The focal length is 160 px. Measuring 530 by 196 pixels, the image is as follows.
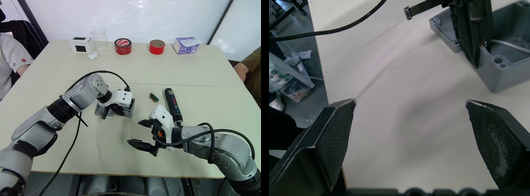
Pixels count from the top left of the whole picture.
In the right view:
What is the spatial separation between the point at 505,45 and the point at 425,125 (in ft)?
0.467

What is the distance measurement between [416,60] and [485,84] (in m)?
0.100

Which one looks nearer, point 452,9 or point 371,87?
point 452,9

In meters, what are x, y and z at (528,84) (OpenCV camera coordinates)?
(0.137, -0.014, 0.166)

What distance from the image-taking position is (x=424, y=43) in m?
0.248

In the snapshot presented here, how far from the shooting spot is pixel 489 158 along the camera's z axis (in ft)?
0.255

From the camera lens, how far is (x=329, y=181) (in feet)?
0.220

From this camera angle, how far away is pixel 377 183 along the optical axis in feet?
0.552

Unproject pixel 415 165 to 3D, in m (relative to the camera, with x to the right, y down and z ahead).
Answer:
(0.017, 0.071, 0.163)

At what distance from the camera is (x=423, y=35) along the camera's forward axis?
0.846ft

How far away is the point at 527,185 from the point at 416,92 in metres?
0.156

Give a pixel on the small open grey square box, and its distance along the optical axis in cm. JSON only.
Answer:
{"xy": [503, 61], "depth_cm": 14.5}

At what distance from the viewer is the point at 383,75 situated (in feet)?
0.802

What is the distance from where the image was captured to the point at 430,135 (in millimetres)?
172

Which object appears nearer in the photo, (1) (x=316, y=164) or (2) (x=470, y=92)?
(1) (x=316, y=164)

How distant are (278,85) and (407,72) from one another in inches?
52.70

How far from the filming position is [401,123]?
19.3 centimetres

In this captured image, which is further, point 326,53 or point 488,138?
point 326,53
